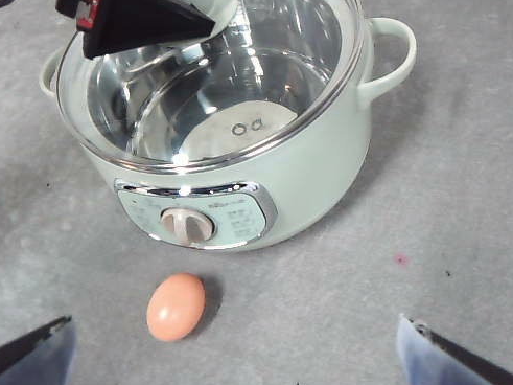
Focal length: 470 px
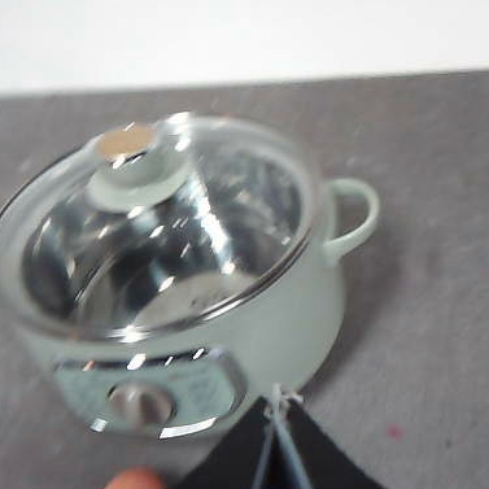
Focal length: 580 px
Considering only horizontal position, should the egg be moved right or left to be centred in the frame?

right

